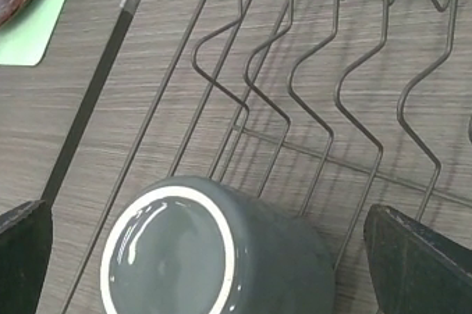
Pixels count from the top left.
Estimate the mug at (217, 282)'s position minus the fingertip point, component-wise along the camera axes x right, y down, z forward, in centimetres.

(0.4, 3.3, 6.7)

